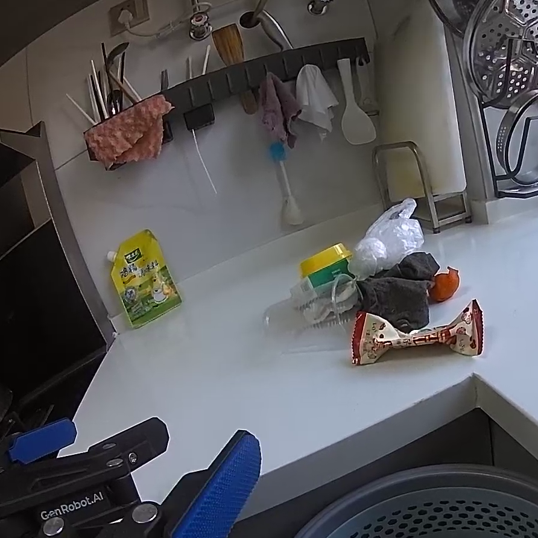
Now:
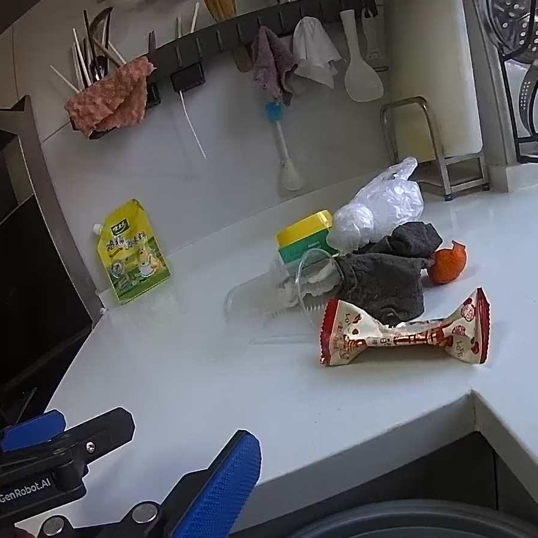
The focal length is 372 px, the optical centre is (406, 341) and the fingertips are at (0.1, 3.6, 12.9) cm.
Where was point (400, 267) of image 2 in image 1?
[411, 288]
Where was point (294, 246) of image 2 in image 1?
[319, 273]
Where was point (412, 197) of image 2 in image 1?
[415, 232]
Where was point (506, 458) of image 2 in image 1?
[503, 424]
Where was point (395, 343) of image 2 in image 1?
[414, 342]
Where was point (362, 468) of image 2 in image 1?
[386, 442]
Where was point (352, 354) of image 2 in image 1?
[379, 353]
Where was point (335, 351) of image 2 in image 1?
[364, 352]
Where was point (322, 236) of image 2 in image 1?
[343, 265]
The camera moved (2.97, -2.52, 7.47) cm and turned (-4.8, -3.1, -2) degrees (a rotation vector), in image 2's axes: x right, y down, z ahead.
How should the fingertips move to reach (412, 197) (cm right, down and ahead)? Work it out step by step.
Same point in image 1: (415, 232)
Lens distortion: small
With the camera's turn undone = (415, 232) rotated by (4.8, 3.1, 2) degrees = (440, 198)
Disparity in x = 440 - 412 = 28 px
Pixels from centre = 440 - 406 = 34 px
Depth = (focal length · move right - pixels from centre · move ahead) / disparity = (372 · 2.97 - 34 · 7.47) / 28 = (1104.84 - 253.98) / 28 = 850.86 / 28 = 30.4 cm
Right of the camera ≈ 0.5 cm
Down from the camera ≈ -12.4 cm
Offset = (right, down, depth) - fingertips = (0.5, -12.4, 30.4) - (0.1, 3.6, 12.9) = (0.4, -16.0, 17.5) cm
Would the fingertips close on that exact spot? no
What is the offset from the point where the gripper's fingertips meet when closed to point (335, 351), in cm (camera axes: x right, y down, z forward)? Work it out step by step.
Same point in image 1: (364, 352)
Lens distortion: small
With the camera's turn undone = (364, 352) rotated by (4.8, 3.1, 2) degrees = (384, 320)
Disparity in x = 384 - 335 = 49 px
Pixels from centre = 384 - 406 = -22 px
Depth = (focal length · move right - pixels from centre · move ahead) / disparity = (372 · 2.97 - (-22) · 7.47) / 49 = (1104.84 - (-164.34)) / 49 = 1269.18 / 49 = 25.9 cm
Right of the camera = (x - centre x) · depth / focal length = (335 - 406) · 25.9 / 372 = -4.9 cm
Down from the camera = (y - centre y) · depth / focal length = (351 - 341) · 25.9 / 372 = 0.7 cm
Offset = (right, down, depth) - fingertips = (-4.9, 0.7, 25.9) - (0.1, 3.6, 12.9) = (-5.0, -2.9, 13.0) cm
Would the fingertips close on that exact spot? no
